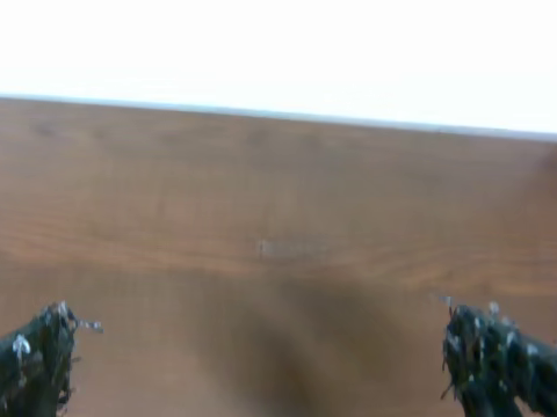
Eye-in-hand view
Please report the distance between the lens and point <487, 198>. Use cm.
56.6 cm from the camera.
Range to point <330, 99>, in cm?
Somewhere near 64.3 cm.
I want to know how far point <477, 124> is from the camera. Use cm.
Approximately 69.2 cm.
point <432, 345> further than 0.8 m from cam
No
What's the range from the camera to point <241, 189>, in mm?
That's 512 mm.
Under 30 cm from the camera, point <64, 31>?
No
